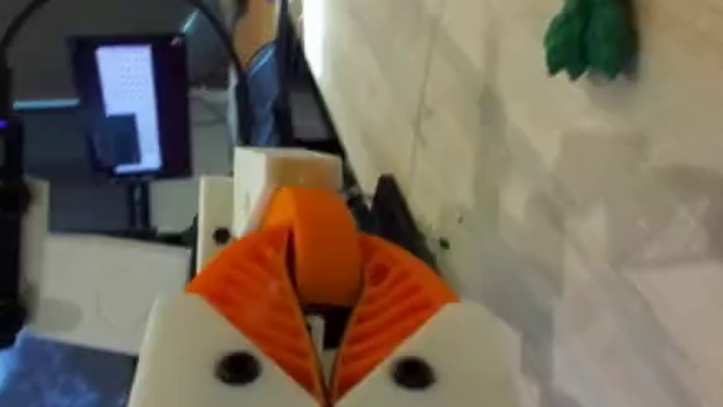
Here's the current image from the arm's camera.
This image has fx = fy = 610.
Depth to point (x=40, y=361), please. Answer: Along the camera's viewing axis, point (x=40, y=361) is 2152 mm out.
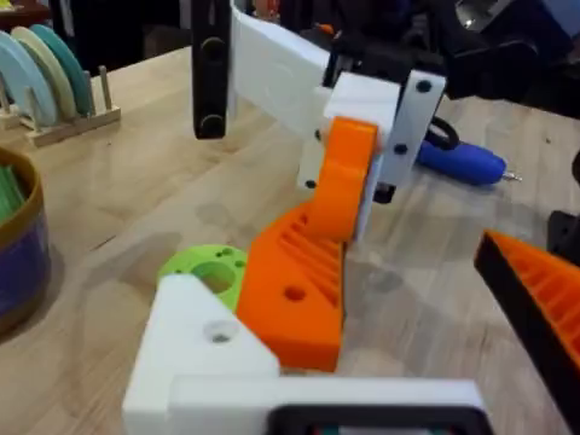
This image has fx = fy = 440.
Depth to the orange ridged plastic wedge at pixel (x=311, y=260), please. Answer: Along the camera's viewing axis, the orange ridged plastic wedge at pixel (x=311, y=260) is 157 mm out.
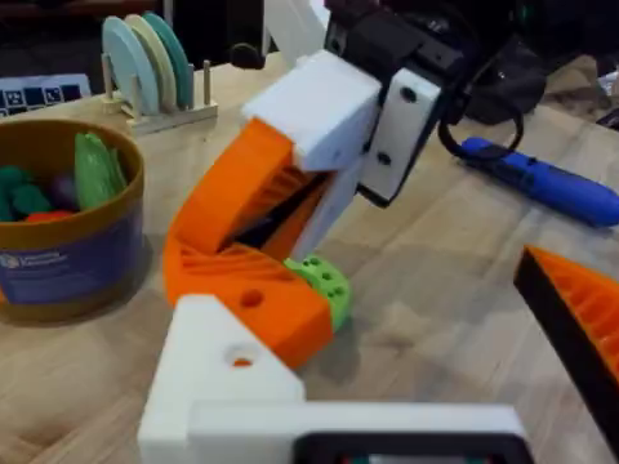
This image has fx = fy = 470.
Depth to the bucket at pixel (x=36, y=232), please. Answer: Along the camera's viewing axis, the bucket at pixel (x=36, y=232) is 272 mm out.
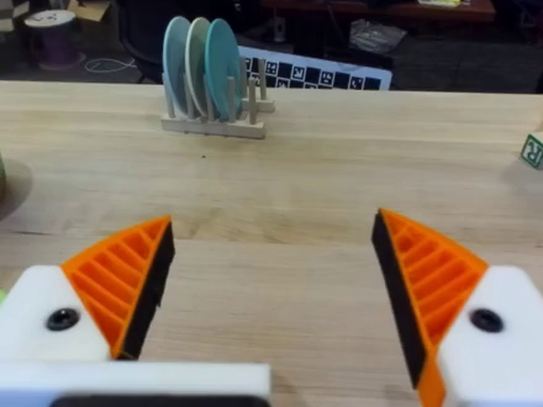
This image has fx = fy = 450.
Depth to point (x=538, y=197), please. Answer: Along the camera's viewing axis, point (x=538, y=197) is 456 mm out.
